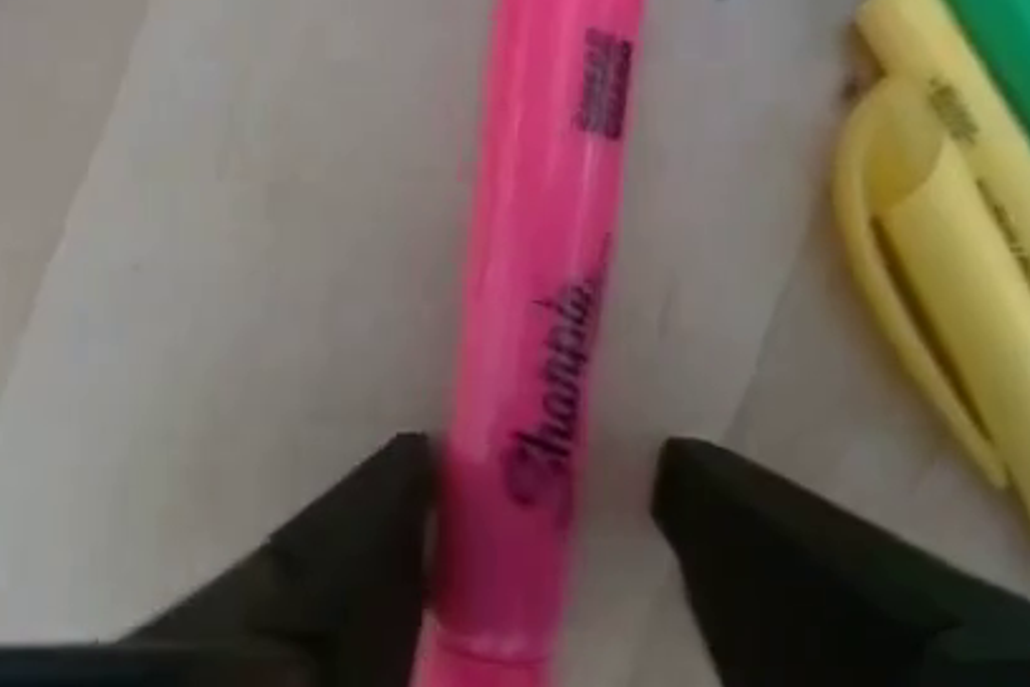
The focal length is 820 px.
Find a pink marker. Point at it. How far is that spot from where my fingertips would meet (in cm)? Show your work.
Where the fingertips would meet: pixel (544, 464), depth: about 11.0 cm
Pink marker: pixel (544, 266), depth: about 8.5 cm
Forward = object depth - fingertip depth = 8.5 - 11.0 = -2.5 cm
Right of the fingertips: about -0.2 cm
Down from the fingertips: about -2.5 cm
Distance = sqrt(forward^2 + right^2 + down^2) = sqrt((-2.5)^2 + (-0.2)^2 + (-2.5)^2) = 3.5 cm
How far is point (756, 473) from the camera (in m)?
0.090
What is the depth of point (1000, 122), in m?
0.089
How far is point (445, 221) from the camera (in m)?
0.091
